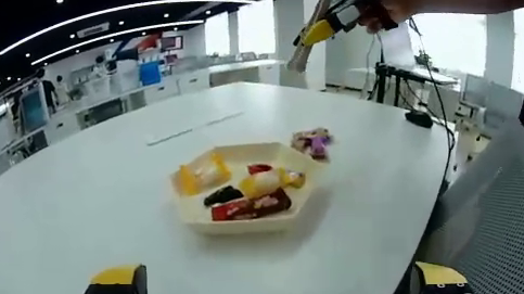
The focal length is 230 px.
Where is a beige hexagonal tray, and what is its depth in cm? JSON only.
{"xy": [279, 155], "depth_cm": 38.9}
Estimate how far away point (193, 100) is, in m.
0.951
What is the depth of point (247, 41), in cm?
519.4
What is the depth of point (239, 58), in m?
4.220
